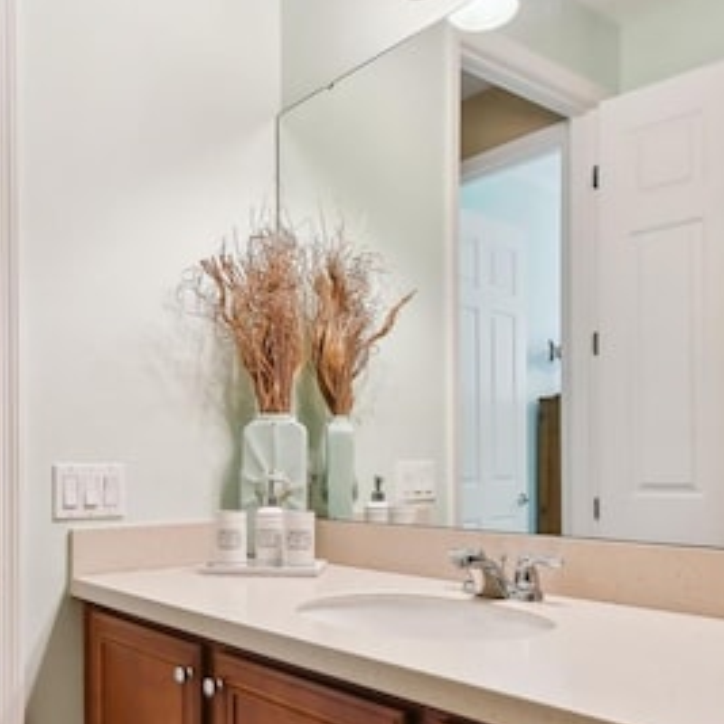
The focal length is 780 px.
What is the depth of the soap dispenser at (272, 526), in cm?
165.2
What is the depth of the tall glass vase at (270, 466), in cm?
177.3
